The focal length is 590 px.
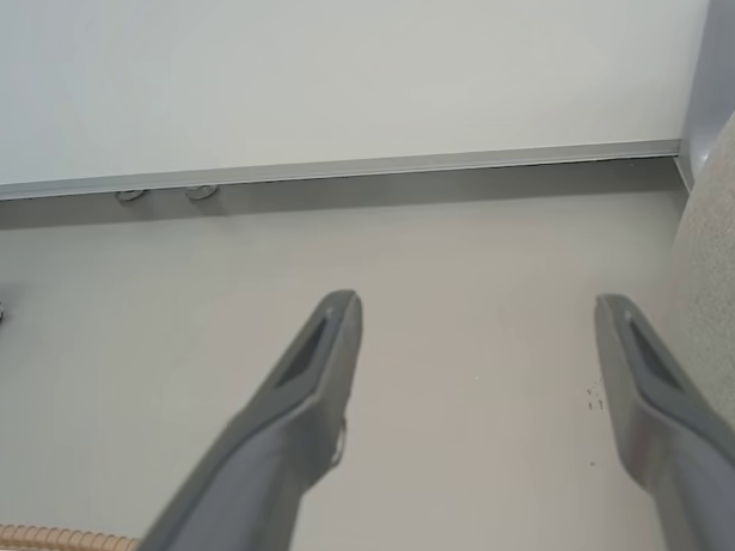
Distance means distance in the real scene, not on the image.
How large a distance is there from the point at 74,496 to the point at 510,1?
539 mm

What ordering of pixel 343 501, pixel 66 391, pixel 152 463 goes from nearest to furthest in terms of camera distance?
pixel 343 501 < pixel 152 463 < pixel 66 391

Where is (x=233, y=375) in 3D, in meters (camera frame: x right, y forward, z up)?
(-0.118, 0.554, -0.090)

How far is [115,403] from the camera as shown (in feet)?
1.844

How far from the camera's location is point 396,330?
552mm

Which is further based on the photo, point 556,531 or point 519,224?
point 519,224

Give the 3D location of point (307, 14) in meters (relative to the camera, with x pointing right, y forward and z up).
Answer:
(-0.050, 0.509, 0.224)

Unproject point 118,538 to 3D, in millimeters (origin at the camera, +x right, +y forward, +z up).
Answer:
(-119, 305, -128)

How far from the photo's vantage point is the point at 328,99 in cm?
56.8

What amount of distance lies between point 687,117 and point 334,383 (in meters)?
0.553

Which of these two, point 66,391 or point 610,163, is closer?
point 66,391

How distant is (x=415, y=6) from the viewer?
49.0 centimetres

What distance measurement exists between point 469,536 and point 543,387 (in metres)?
0.134

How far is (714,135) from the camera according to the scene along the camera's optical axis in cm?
50.8

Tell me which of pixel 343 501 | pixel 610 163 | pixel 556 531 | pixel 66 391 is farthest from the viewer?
pixel 610 163

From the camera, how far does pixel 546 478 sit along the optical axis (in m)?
0.427

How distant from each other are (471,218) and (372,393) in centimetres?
23.4

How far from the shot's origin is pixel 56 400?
57.7cm

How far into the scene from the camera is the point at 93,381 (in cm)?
58.3

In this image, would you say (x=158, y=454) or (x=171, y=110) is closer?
(x=158, y=454)

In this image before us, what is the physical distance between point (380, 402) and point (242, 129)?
305mm

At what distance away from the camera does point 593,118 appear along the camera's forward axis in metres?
0.540

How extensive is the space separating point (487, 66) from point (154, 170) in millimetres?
369
